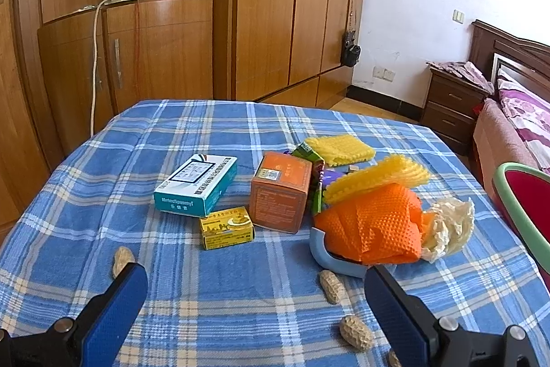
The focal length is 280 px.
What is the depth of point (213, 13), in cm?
76.9
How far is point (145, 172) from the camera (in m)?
0.293
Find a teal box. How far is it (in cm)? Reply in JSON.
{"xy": [195, 185], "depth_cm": 23.3}
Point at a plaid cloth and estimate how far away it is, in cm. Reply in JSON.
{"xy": [216, 364], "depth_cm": 14.5}
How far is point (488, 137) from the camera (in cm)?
110.8
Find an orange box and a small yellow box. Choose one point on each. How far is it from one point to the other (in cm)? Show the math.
Orange box: pixel (280, 191), depth ≈ 21.3 cm
Small yellow box: pixel (227, 233), depth ≈ 21.5 cm
Offset in the image plane ≈ 5.2 cm
Depth offset = 21.5 − 21.3 = 0.2 cm
Total distance = √(offset in the image plane² + depth offset²) = √(5.2² + 0.2²) = 5.2 cm
